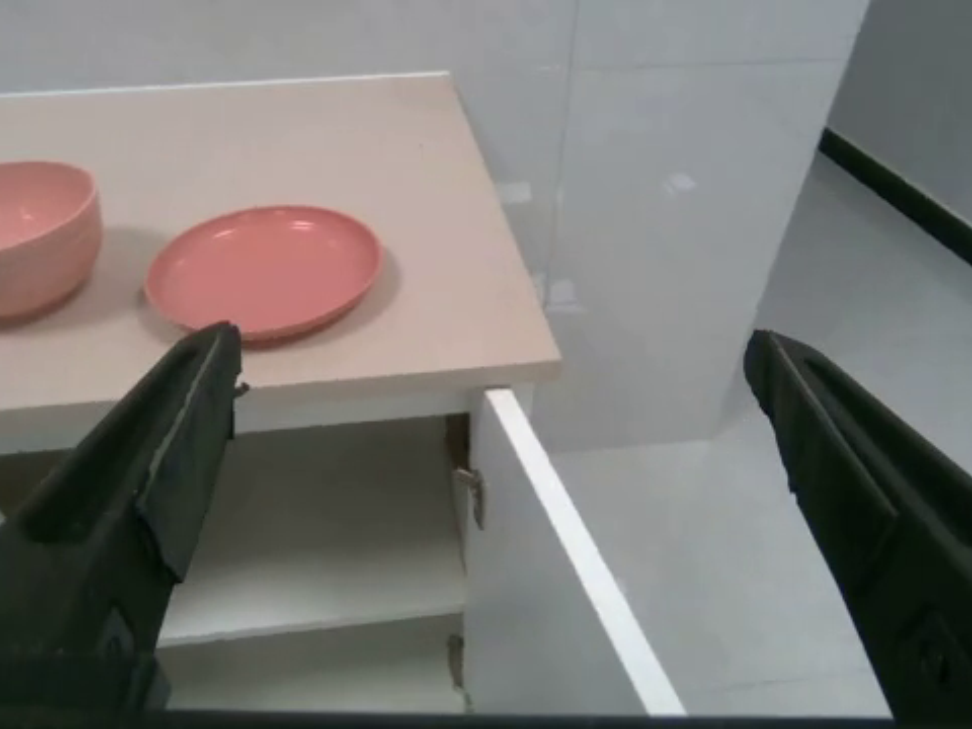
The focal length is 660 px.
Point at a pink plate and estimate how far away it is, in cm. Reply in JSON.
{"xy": [270, 270], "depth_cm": 52.1}
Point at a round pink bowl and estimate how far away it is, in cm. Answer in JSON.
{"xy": [3, 211], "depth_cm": 51.4}
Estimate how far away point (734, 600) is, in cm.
111.7
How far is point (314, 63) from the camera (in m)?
0.85
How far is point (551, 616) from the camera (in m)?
0.41
